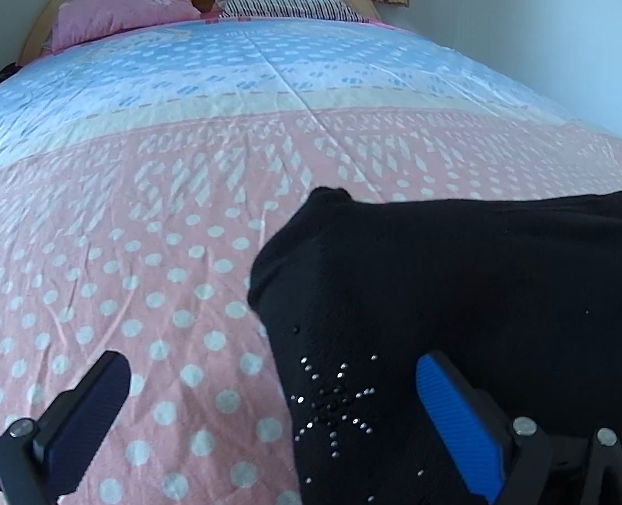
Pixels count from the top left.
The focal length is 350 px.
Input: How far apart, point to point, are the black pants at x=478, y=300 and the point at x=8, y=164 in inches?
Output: 16.1 inches
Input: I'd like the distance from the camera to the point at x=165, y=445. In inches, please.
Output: 4.1 inches
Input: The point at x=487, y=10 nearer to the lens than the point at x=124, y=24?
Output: no
